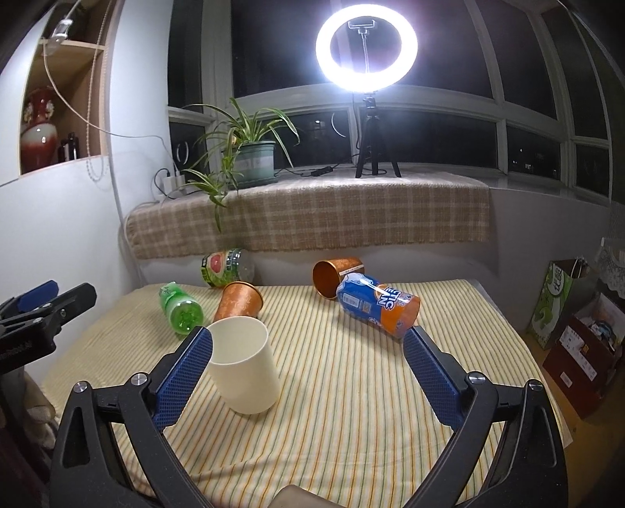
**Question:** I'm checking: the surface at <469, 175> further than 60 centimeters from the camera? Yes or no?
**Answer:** yes

